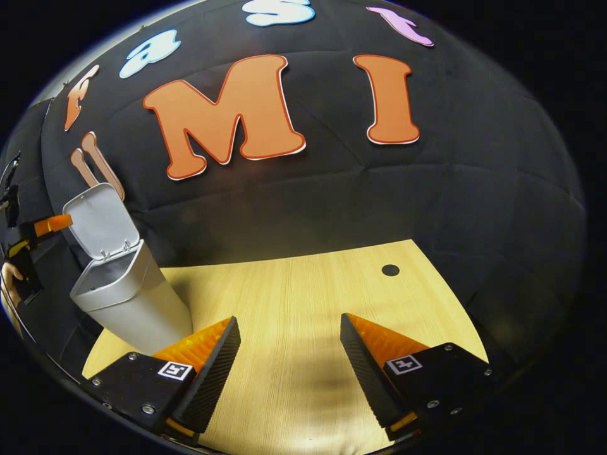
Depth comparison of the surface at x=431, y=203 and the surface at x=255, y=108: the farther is the surface at x=431, y=203.
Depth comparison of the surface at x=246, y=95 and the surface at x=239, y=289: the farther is the surface at x=239, y=289.
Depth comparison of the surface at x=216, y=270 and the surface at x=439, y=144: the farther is the surface at x=216, y=270.
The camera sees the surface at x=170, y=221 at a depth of 20.3 inches.
